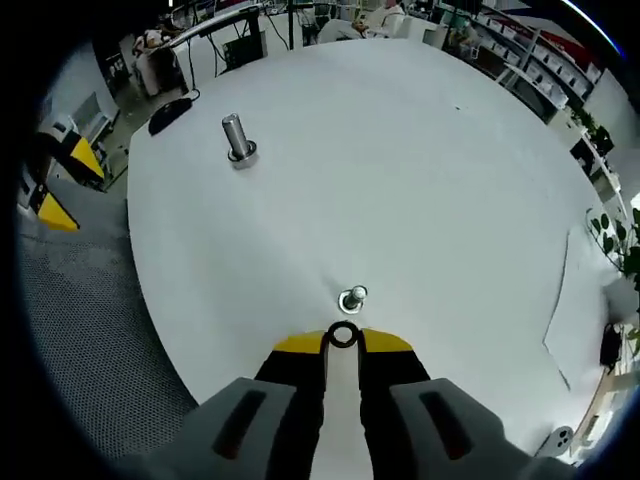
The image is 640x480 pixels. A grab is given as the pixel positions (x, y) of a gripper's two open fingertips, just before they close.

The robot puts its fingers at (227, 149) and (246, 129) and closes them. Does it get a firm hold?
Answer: Yes

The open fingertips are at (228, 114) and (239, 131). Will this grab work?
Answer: No

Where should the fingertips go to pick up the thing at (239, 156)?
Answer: [[220, 145], [254, 133]]

